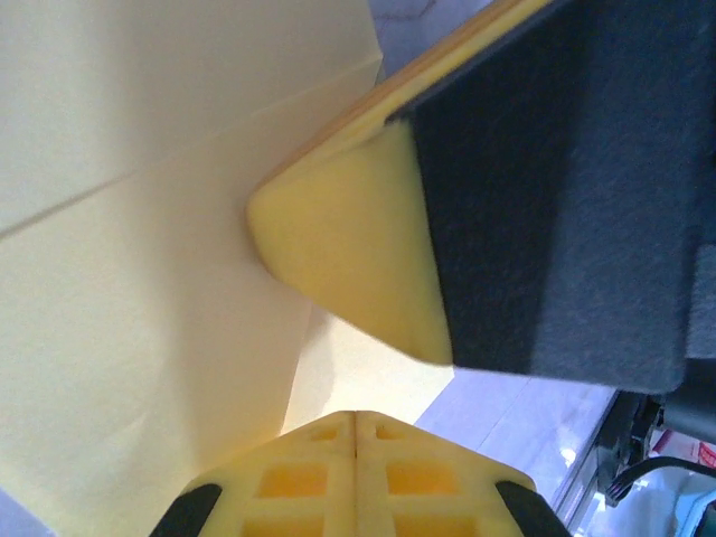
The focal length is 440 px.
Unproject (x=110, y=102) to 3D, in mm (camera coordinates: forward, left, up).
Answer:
(62, 34, 24)

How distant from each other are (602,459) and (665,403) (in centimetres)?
7.2

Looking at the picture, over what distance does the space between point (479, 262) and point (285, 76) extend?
52 millimetres

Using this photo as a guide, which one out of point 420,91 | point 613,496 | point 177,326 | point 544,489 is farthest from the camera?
point 613,496

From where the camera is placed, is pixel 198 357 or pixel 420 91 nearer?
pixel 420 91

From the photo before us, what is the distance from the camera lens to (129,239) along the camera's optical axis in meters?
0.067

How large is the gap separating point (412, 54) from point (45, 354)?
9.5 cm

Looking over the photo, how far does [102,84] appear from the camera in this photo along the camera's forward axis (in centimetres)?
6.1

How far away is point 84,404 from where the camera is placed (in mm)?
66

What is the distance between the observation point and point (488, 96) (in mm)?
45

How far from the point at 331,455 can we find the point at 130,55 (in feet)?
0.224

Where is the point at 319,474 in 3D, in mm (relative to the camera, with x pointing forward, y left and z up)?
(70, 5, -33)

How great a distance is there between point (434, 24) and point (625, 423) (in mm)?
290

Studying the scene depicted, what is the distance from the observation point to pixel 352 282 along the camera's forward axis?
0.208ft

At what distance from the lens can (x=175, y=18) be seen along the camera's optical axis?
0.066m

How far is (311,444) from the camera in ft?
0.247

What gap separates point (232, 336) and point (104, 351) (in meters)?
0.022

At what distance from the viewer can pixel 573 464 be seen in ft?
0.812

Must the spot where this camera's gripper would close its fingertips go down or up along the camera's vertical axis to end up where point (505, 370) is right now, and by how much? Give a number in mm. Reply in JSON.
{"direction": "up", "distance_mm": 21}

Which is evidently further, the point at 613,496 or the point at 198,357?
the point at 613,496

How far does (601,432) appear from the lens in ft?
0.900

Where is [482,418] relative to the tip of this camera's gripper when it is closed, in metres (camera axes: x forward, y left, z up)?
(0.067, -0.047, -0.019)

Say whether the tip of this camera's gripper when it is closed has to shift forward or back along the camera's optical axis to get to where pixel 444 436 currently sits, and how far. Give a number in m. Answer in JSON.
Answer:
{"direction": "forward", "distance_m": 0.050}

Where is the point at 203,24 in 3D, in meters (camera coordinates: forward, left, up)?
(0.069, 0.024, 0.039)

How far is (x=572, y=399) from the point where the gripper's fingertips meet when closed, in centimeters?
17.9

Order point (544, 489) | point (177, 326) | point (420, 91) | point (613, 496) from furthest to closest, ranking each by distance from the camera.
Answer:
point (613, 496) > point (544, 489) > point (177, 326) > point (420, 91)
